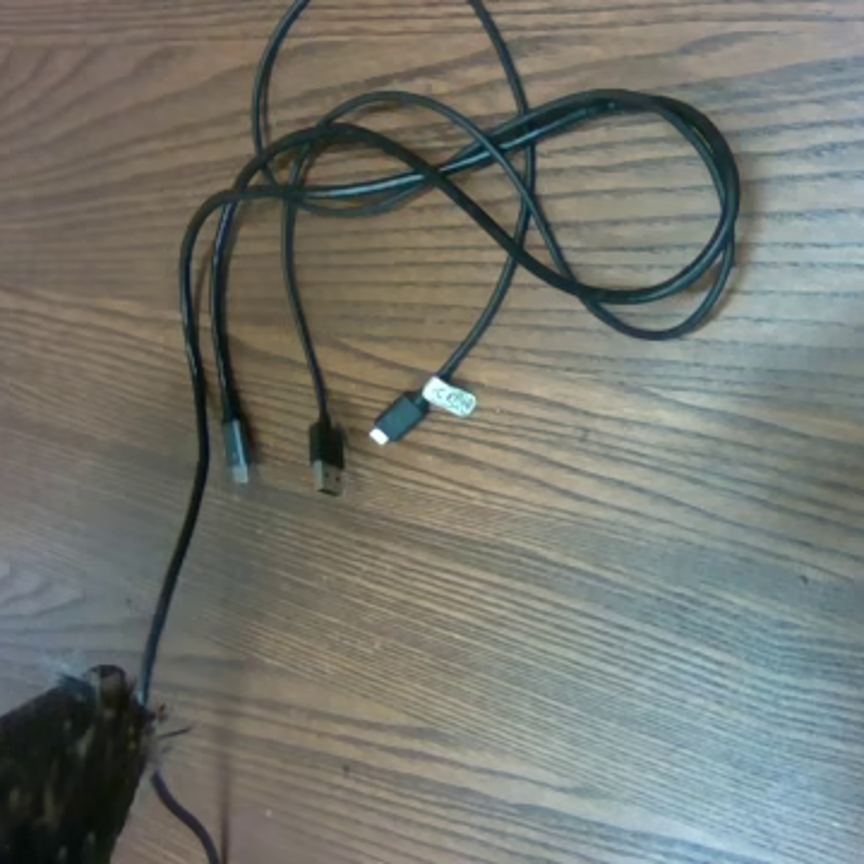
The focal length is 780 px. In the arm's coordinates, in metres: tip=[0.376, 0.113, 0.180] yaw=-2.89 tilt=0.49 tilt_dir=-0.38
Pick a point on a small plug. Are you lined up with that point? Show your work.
Small plug: at (406, 411)
Spot straight below the gripper: (760, 457)
Error right in the picture ≈ -0.139 m
Error up in the picture ≈ 0.008 m
Picture right, in the arm's axes = (cos(yaw), sin(yaw)) = (cos(-2.89), sin(-2.89)) = (-0.969, -0.249)
Picture up, in the arm's axes = (-sin(yaw), cos(yaw)) = (0.249, -0.969)
Move = error right × picture right + error up × picture up = -0.139 × (-0.969, -0.249) + 0.008 × (0.249, -0.969) = (0.137, 0.027) m
Target = tip + move = (0.376, 0.113) + (0.137, 0.027) = (0.513, 0.140) m
Distance to move = √(0.137² + 0.027²) = 0.140 m
Lined up (within 0.02 m)? 0.140 ≥ 0.02, so no
